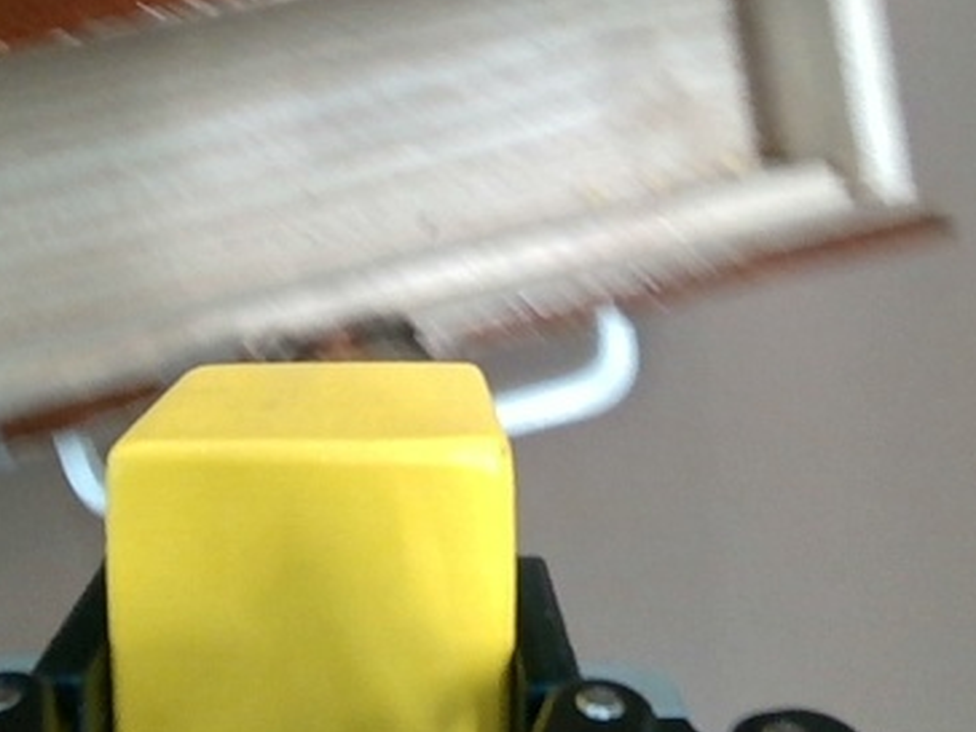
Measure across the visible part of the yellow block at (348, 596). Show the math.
True size ≈ 5.1 cm
Edges: (111, 596), (513, 596)
Apparent size = 513 − 111 = 402 px
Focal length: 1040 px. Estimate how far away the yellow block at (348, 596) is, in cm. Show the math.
Distance = focal length × true size ÷ apparent size = 1040 × 5.1 ÷ 402 = 13.2 cm
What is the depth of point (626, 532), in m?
0.471
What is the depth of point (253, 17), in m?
0.322
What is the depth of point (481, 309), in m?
0.266
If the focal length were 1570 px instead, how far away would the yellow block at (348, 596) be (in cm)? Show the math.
Distance = focal length × true size ÷ apparent size = 1570 × 5.1 ÷ 402 = 19.9 cm
